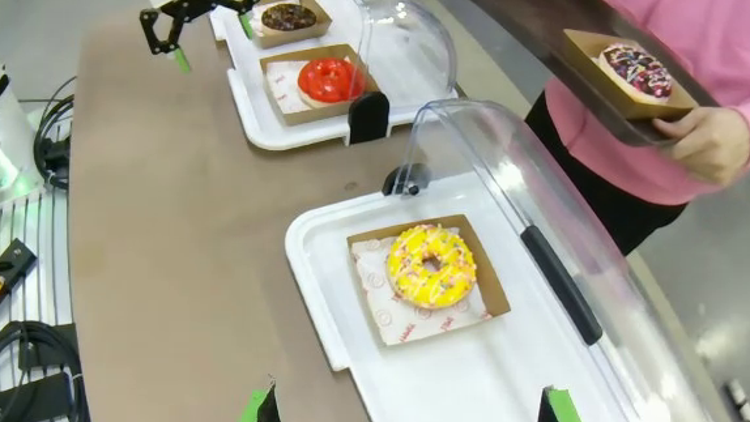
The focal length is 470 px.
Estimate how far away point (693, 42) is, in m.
0.490
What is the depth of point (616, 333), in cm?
30.8
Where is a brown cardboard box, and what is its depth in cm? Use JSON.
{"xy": [272, 37], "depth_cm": 66.9}
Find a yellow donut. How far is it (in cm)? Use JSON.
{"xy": [440, 288], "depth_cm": 48.2}
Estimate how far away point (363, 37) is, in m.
0.488
